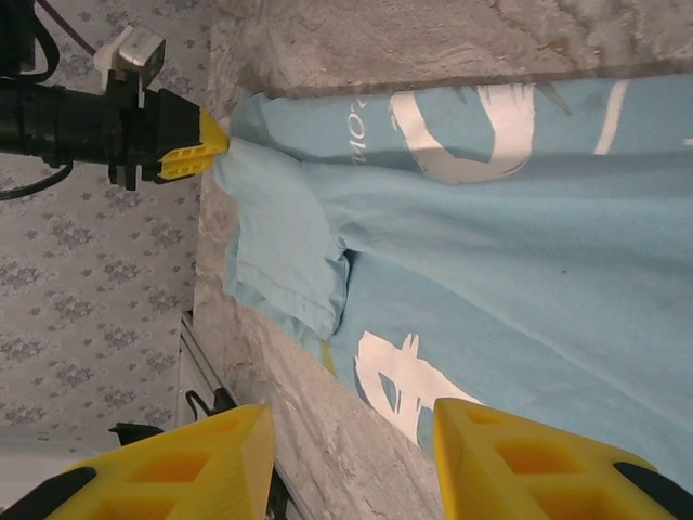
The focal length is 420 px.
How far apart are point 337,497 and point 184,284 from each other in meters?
0.48

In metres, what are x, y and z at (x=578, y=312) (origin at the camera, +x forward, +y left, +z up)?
(0.181, -0.099, -0.022)

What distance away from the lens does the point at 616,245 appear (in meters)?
0.17

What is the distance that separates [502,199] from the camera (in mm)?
206

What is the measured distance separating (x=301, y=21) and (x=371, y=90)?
0.13 meters

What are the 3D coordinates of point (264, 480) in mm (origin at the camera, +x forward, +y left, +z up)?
(87, 17, -46)

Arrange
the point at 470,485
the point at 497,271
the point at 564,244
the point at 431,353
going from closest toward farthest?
1. the point at 470,485
2. the point at 564,244
3. the point at 497,271
4. the point at 431,353

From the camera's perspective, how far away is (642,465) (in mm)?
63

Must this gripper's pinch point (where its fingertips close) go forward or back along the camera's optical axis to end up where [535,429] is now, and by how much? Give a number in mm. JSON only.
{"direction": "back", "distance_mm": 19}

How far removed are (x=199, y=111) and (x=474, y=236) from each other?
274 mm

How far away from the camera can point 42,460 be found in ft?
1.19

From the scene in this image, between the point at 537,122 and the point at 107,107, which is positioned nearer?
the point at 537,122

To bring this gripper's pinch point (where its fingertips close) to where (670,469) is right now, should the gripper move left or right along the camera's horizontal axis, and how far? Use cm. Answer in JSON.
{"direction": "right", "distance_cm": 11.3}

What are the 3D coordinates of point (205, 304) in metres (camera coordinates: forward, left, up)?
(0.620, 0.210, -0.065)

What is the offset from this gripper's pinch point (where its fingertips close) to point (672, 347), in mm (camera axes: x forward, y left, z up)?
(60, -118, 4)

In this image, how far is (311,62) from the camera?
35.5 cm

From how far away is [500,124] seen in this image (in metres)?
0.20

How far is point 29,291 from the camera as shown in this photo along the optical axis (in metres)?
0.59

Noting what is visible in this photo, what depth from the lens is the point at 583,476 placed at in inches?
2.36

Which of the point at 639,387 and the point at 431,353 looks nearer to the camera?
the point at 639,387

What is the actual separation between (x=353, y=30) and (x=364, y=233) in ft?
0.50

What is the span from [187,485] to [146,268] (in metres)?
0.68

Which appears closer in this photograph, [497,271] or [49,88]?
[497,271]

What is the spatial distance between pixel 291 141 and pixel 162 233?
41.6 centimetres

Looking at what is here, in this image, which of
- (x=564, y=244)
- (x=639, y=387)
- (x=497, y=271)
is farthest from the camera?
(x=497, y=271)

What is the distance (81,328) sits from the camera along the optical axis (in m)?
0.65

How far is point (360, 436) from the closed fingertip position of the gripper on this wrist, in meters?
0.24
